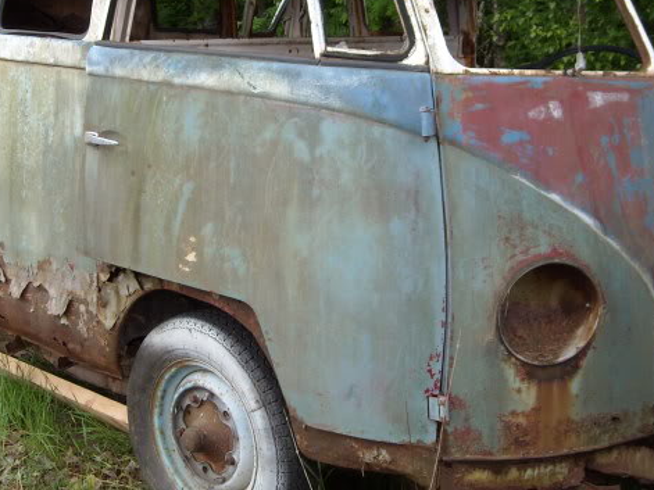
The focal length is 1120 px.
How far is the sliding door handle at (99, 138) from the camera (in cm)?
299.8
